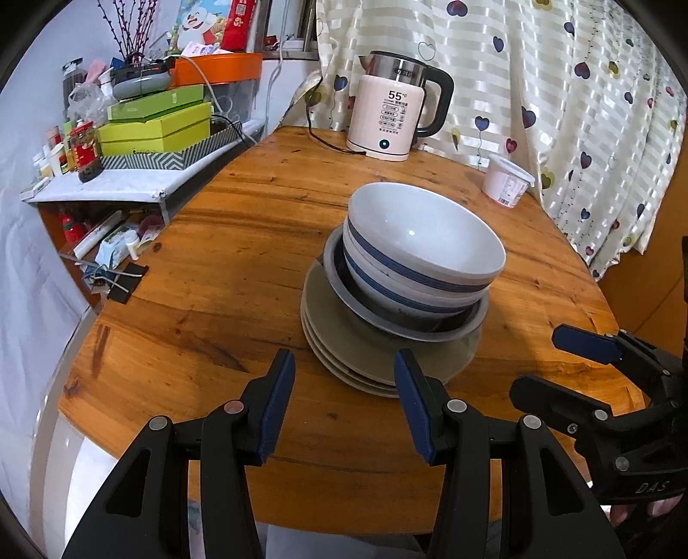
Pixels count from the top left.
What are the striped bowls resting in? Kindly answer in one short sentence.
The striped bowls are resting in a grey metal dish.
Which is nearer to the camera, would you say: the grey deep dish at (x=385, y=324) or the white tub at (x=508, y=181)?
grey deep dish
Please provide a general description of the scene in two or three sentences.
A wooden table holds a stack of tableware, an electric kettle and a small white container. Behind it hangs a pale curtain decorated with hearts, and to the left is a cluttered shelf with boxes, jars and other household items. Black gripper parts are visible in the foreground.
In terms of distance to the camera, which is greater: the round wooden table at (x=241, y=275) or the white kettle at (x=396, y=112)?
white kettle
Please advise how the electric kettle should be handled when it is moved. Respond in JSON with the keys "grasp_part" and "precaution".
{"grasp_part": "black handle", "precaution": "Keep it upright, treat it as possibly hot and make sure that the cord does not snag."}
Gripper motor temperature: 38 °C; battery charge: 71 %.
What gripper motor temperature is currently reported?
38 °C
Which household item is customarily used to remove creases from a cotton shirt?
A clothes iron
